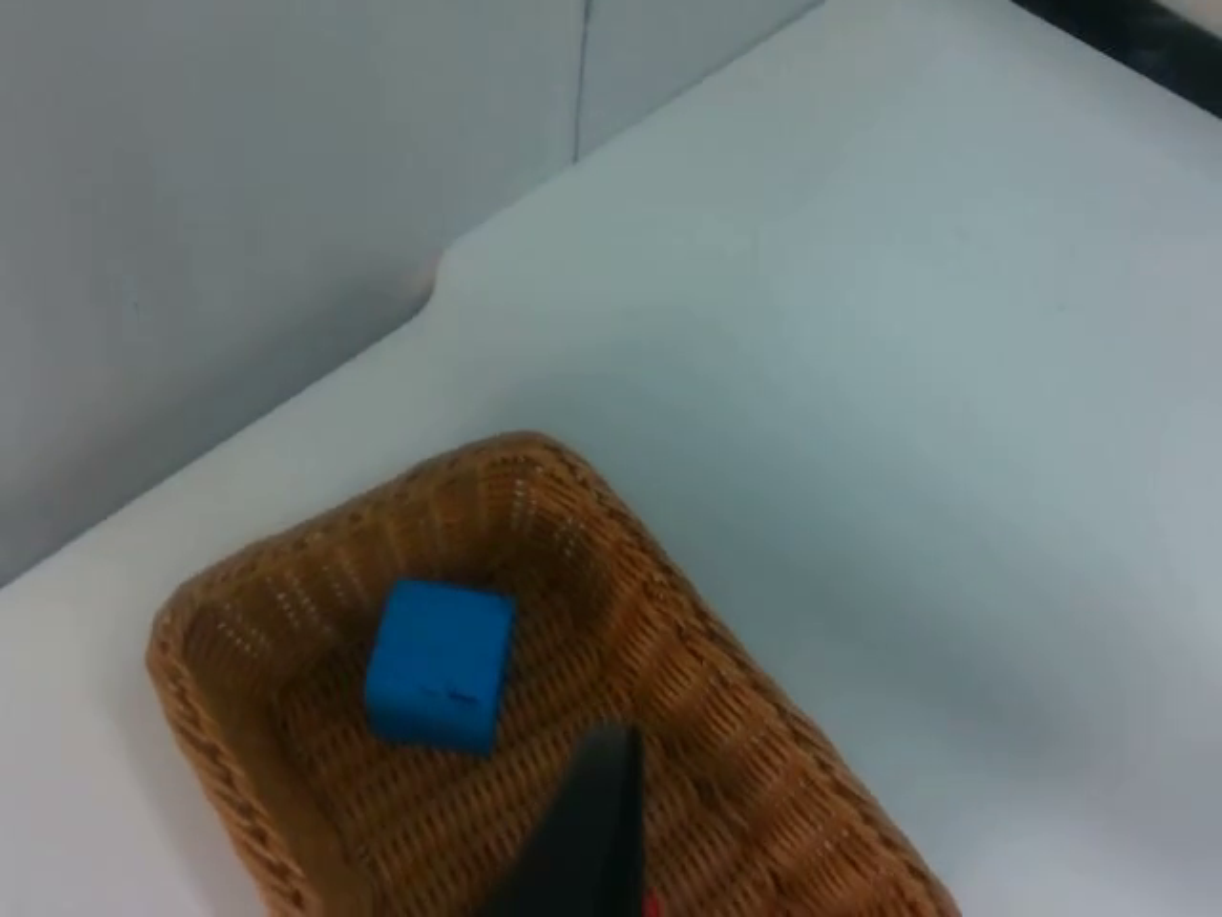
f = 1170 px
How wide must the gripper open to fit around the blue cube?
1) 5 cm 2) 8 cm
1
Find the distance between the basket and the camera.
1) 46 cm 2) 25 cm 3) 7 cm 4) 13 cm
1
